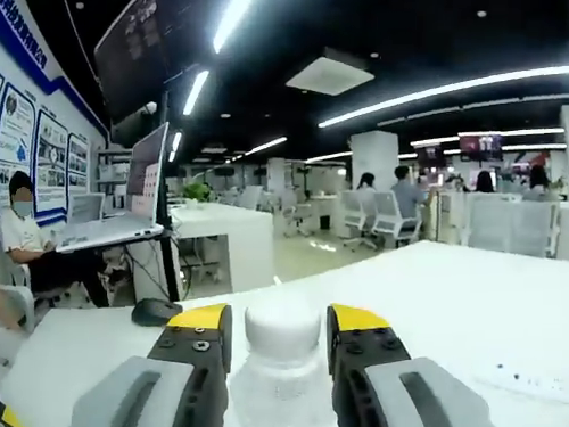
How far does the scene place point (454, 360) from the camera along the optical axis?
0.730 ft

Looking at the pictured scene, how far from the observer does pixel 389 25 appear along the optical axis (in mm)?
1997

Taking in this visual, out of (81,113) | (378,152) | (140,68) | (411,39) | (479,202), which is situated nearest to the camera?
(140,68)

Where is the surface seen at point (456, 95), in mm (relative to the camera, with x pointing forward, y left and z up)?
(3398, -3388, 2227)

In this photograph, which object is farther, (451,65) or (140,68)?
(451,65)

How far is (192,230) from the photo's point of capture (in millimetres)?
1746

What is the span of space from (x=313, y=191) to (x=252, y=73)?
2.822 metres

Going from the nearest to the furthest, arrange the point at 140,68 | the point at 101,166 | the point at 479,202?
the point at 140,68, the point at 479,202, the point at 101,166

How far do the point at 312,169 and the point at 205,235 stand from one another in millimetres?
3813

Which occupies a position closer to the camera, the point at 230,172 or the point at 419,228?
the point at 419,228

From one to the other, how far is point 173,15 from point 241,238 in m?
1.682

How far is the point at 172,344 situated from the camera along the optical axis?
0.074 metres

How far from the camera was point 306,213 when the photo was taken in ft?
15.959

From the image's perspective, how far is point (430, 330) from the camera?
1.013 ft

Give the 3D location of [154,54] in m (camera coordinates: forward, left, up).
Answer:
(0.471, 0.346, 0.421)

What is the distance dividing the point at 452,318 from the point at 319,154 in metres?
5.120

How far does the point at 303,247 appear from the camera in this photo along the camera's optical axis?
390.1 cm

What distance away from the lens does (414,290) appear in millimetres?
466

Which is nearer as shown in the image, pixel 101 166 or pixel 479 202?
pixel 479 202

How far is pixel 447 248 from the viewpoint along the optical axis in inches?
28.71

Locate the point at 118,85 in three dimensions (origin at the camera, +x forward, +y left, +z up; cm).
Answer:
(58.8, 55.7, 42.3)

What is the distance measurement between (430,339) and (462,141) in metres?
3.091

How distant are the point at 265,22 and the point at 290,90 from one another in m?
1.855
